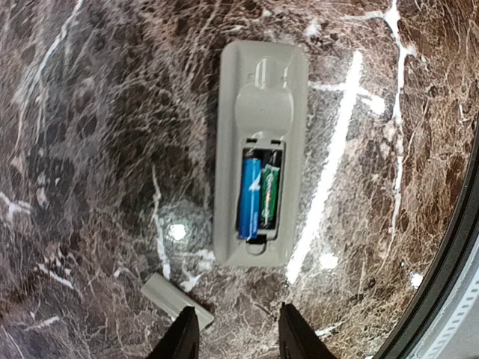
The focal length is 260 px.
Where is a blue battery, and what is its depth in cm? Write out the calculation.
Pixel: (248, 220)
Opposite edges: (247, 239), (252, 159)
Span in the image = sqrt((252 - 247)^2 + (239 - 159)^2) = 80 px
True span ≈ 4.2 cm
Distance from the camera = focal length * true span / span in the image = 260 * 4.2 / 80 = 13.7 cm
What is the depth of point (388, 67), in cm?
14.2
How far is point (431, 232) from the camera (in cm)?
16.8
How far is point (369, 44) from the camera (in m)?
0.139
